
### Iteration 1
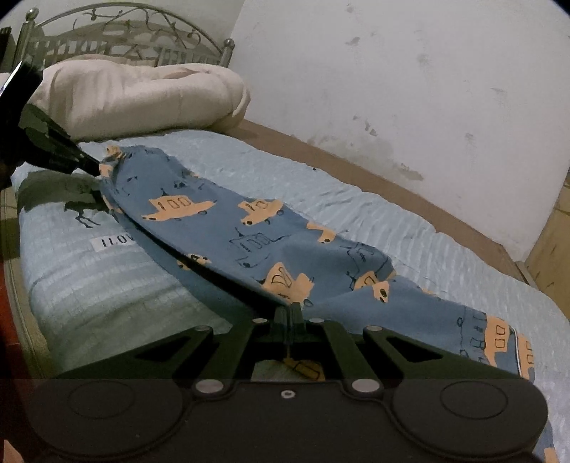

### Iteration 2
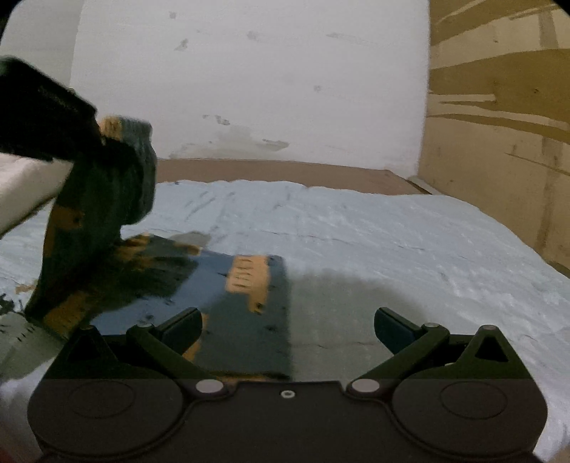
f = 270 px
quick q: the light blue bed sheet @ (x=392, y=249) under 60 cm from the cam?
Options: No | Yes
Yes
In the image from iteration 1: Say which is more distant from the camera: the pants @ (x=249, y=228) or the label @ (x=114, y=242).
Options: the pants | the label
the pants
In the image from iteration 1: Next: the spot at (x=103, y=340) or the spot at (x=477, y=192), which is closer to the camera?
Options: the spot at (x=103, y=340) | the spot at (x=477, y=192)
the spot at (x=103, y=340)
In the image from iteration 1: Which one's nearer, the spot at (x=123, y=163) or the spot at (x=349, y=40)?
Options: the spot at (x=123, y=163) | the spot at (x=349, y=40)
the spot at (x=123, y=163)
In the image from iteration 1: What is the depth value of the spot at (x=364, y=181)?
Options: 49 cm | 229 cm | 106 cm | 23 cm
106 cm
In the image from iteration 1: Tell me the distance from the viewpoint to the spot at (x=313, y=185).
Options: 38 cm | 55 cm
55 cm
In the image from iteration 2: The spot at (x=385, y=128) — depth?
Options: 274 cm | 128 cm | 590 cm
128 cm
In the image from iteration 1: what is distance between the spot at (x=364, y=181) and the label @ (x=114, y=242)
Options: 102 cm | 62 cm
102 cm
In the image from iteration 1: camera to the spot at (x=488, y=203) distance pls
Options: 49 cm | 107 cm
107 cm
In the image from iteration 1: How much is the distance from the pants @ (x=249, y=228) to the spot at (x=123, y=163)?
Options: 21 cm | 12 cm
21 cm
